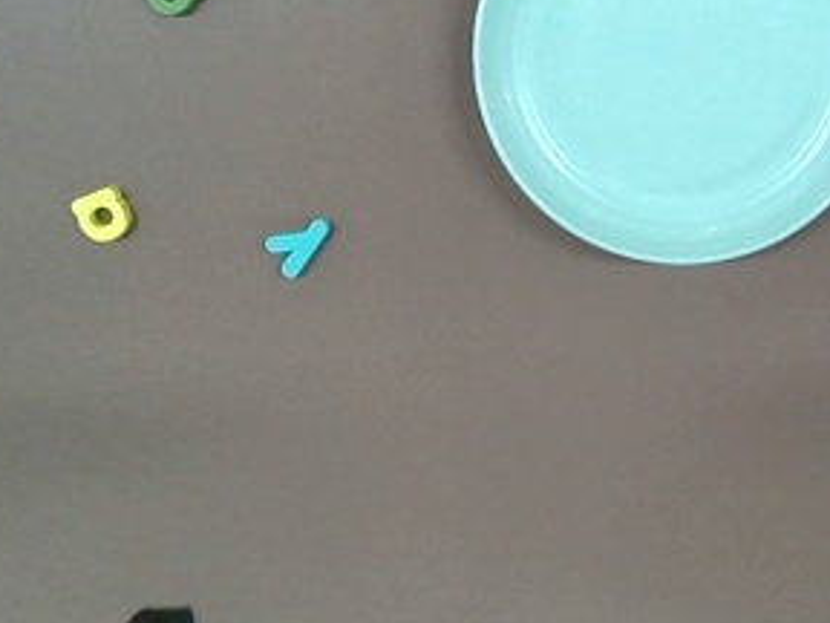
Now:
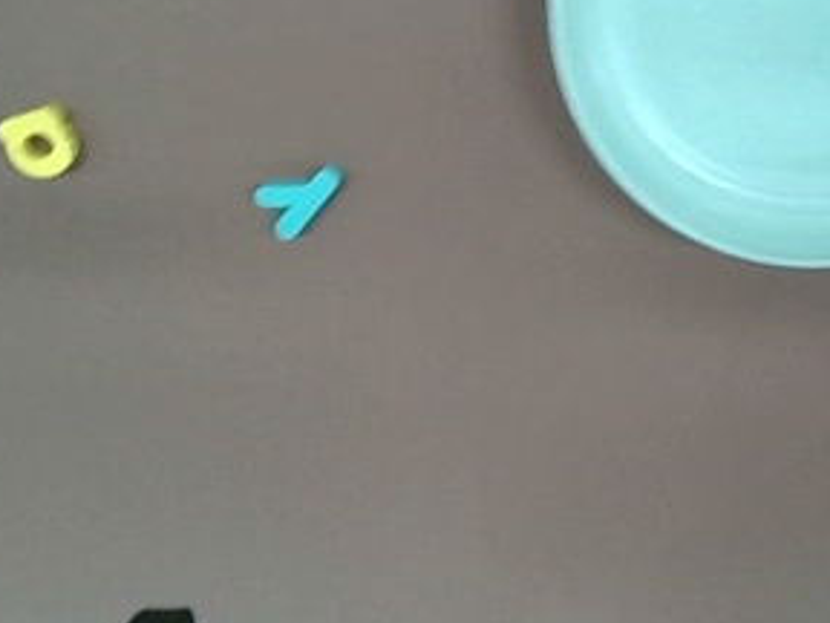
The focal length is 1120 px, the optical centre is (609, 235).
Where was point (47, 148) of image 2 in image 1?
[108, 218]
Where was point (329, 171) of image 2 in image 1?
[321, 221]
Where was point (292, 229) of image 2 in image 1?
[294, 269]
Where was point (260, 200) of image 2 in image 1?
[269, 247]
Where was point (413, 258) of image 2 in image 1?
[390, 287]
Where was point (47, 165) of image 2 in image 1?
[108, 232]
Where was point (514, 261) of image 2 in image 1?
[469, 284]
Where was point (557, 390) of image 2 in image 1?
[512, 392]
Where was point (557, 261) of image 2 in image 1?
[502, 282]
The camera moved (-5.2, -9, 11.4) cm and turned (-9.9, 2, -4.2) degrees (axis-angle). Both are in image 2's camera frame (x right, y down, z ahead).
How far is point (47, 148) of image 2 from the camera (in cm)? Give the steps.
Same point in image 1: (108, 218)
Lens distortion: small
Without the rotation = (108, 218) rotated by (9.9, -2, 4.2) degrees = (59, -20)
Disparity in y = -20 - 148 = -168 px
Pixels from centre = -20 - 235 = -255 px
Depth = (focal length · move down - pixels from centre · move ahead) / disparity = (1120 · (-9) - (-255) · 11.4) / (-168) = (-10080 - (-2907)) / (-168) = -7173 / (-168) = 42.7 cm
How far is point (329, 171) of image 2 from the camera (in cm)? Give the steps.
Same point in image 1: (321, 221)
Lens distortion: small
Without the rotation = (321, 221) rotated by (9.9, -2, 4.2) degrees = (282, 1)
Disparity in y = 1 - 171 = -170 px
Pixels from centre = 1 - 235 = -234 px
Depth = (focal length · move down - pixels from centre · move ahead) / disparity = (1120 · (-9) - (-234) · 11.4) / (-170) = (-10080 - (-2667.6)) / (-170) = -7412.4 / (-170) = 43.6 cm
